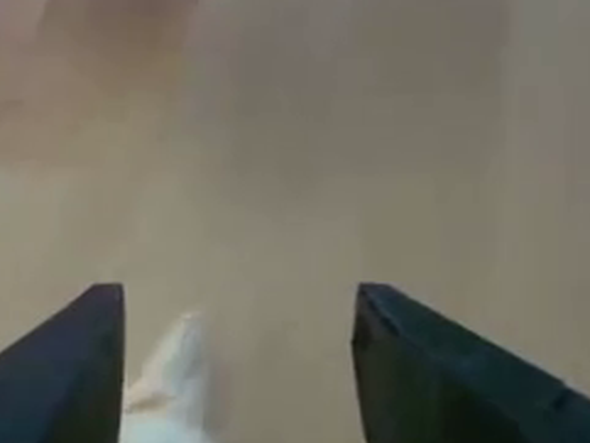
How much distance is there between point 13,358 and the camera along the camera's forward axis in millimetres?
77

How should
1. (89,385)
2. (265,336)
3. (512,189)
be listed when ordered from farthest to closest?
(512,189)
(265,336)
(89,385)

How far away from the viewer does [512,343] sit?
199mm

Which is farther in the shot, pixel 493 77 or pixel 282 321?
pixel 493 77

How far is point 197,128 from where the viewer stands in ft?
0.724

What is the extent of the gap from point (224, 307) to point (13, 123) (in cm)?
8.2

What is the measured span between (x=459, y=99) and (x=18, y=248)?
0.421 feet

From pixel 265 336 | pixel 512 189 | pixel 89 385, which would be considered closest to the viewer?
pixel 89 385

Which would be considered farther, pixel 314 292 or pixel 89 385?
pixel 314 292

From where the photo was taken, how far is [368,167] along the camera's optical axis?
0.219 metres

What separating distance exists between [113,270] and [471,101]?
11.0 cm

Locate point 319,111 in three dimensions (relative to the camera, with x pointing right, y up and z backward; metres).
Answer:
(0.006, 0.031, -0.226)

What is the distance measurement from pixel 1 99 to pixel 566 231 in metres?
0.158

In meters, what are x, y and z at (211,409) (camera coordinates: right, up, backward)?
(-0.020, -0.043, -0.185)

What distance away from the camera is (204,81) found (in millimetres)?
229

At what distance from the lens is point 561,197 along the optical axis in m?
0.218

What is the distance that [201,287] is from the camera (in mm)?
199

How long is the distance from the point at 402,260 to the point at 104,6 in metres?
0.120

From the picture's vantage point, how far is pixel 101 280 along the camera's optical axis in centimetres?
19.8

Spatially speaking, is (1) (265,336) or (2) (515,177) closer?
(1) (265,336)

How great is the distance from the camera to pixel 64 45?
23.2cm

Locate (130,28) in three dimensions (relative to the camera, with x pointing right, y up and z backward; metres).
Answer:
(-0.051, 0.059, -0.237)
